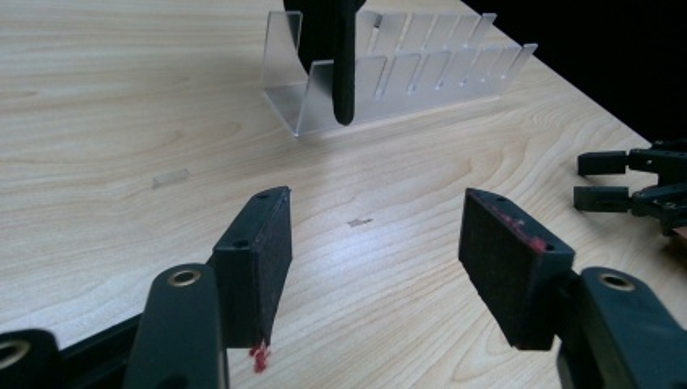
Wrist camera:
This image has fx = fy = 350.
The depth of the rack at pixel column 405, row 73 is 29.3 cm.
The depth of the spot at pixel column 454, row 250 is 25.3 cm.
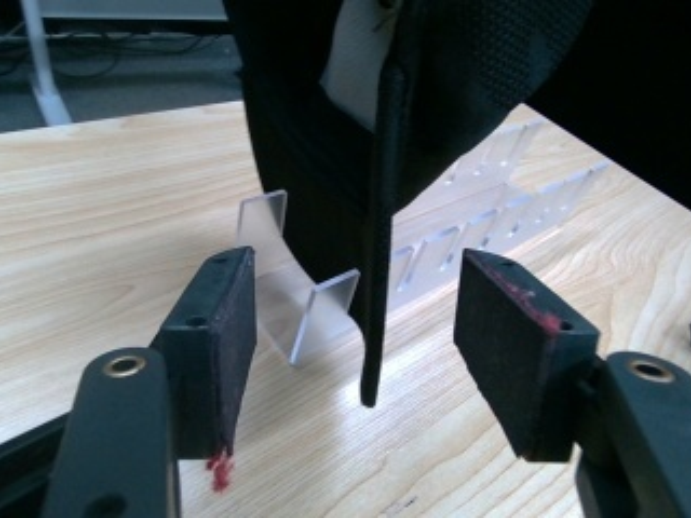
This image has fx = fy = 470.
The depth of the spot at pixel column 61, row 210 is 29.2 cm.
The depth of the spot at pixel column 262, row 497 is 20.6 cm.
